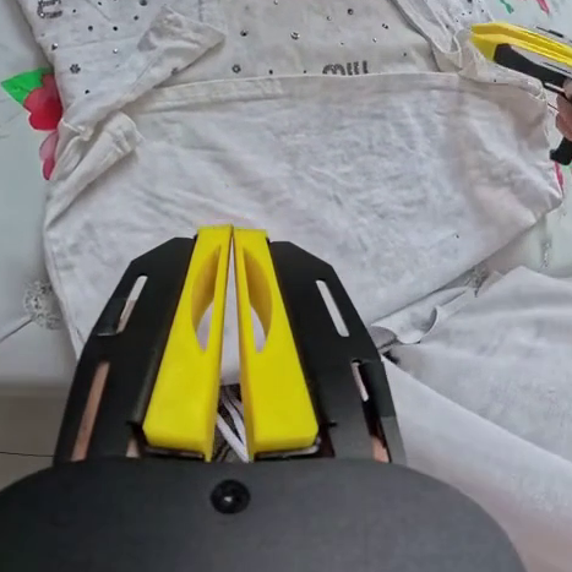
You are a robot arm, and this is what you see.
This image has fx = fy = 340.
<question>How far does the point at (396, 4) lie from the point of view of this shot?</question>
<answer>Measured from the camera, the point at (396, 4) is 26.8 cm away.</answer>
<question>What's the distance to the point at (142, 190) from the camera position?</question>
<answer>The depth of the point at (142, 190) is 19.9 cm.</answer>
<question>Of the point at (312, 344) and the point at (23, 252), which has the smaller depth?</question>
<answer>Between the point at (312, 344) and the point at (23, 252), the one closer to the camera is the point at (312, 344).</answer>
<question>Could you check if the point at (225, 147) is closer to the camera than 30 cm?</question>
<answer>yes</answer>
